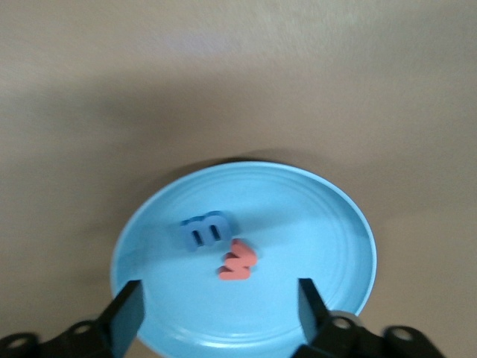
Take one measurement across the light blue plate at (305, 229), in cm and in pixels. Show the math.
Real size ≈ 19.0 cm
Edges: (113, 259), (376, 259)
Size in pixels = 376 - 113 = 263 px
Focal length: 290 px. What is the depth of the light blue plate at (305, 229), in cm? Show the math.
Depth = focal length * real size / size in pixels = 290 * 19.0 / 263 = 21.0 cm
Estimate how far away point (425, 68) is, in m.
0.187
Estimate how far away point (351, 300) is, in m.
0.237
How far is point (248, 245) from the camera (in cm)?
22.7
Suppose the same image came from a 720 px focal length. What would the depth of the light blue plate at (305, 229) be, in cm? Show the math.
Depth = focal length * real size / size in pixels = 720 * 19.0 / 263 = 52.0 cm
